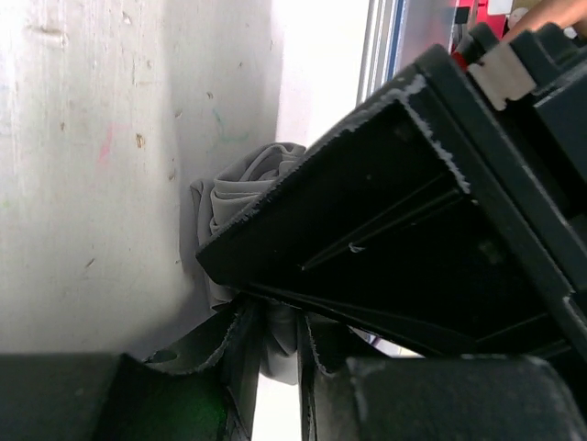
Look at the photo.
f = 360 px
### Which side would I find the grey cloth at (221, 197) on relative to my fingers, left or right?
Left

